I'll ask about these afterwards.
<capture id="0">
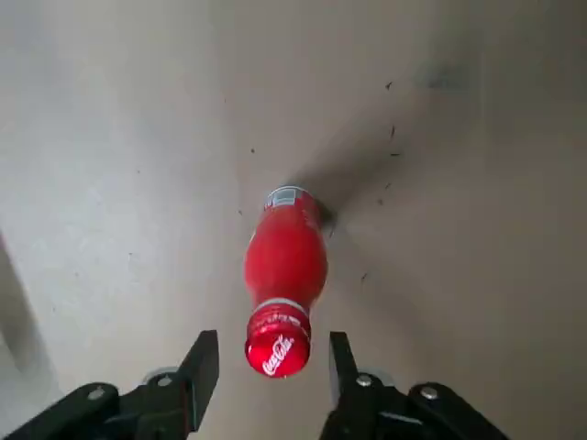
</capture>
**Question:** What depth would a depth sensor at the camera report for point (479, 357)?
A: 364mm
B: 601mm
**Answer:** A

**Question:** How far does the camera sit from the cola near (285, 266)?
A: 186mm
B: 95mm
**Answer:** A

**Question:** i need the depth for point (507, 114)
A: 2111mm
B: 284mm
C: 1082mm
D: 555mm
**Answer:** B

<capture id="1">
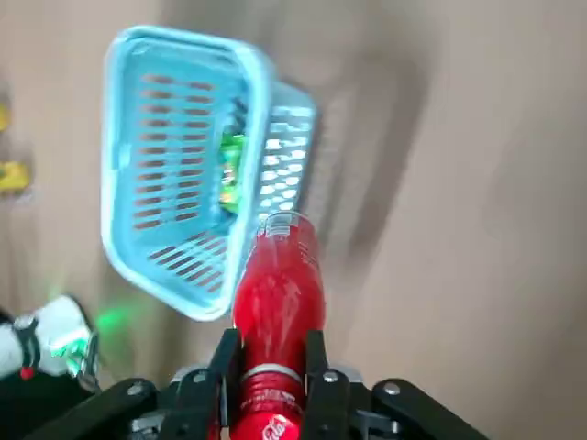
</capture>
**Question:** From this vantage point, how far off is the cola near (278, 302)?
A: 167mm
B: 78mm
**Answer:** A

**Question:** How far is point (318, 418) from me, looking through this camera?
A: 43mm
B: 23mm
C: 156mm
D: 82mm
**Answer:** D

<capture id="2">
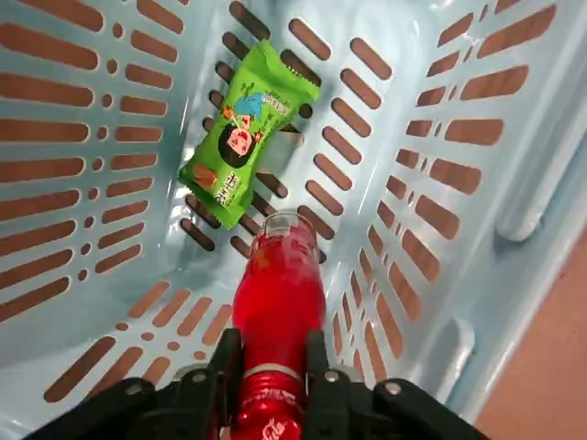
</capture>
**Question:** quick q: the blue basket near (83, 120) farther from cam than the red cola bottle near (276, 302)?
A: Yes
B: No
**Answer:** A

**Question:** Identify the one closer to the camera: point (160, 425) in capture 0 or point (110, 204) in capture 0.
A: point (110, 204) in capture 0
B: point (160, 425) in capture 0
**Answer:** B

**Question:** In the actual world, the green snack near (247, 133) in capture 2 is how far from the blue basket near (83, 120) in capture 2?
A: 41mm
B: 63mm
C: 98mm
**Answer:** C

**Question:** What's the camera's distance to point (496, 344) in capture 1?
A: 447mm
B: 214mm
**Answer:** A

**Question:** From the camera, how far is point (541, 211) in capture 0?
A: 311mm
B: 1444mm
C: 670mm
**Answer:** A

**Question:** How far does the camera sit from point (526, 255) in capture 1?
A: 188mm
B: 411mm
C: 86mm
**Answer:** B

